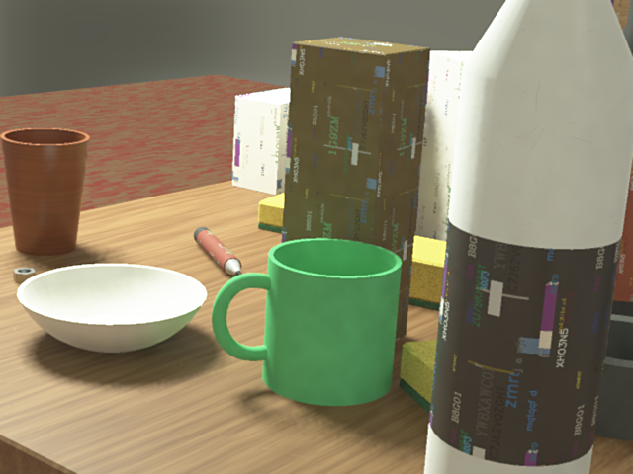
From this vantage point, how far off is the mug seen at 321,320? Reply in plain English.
Its depth is about 72.4cm.

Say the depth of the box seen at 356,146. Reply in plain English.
Depth: 78.5cm.

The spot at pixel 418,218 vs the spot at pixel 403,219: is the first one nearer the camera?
no

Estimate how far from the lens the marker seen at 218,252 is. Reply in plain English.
About 100.2cm.

